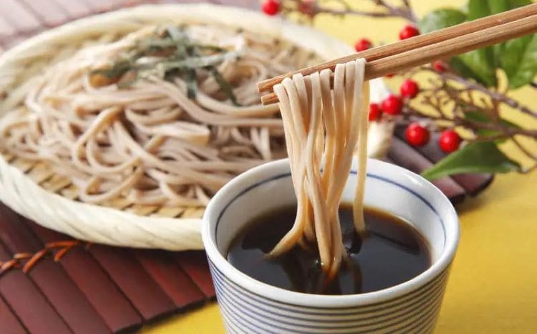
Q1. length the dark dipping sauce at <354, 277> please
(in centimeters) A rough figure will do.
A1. 7 centimeters

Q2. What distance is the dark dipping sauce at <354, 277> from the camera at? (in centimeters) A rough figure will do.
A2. 35 centimeters

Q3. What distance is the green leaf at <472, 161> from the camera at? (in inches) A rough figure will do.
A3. 17 inches

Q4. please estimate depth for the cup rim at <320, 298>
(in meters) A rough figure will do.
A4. 0.31 meters

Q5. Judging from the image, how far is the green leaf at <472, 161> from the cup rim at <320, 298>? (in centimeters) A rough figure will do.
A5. 16 centimeters

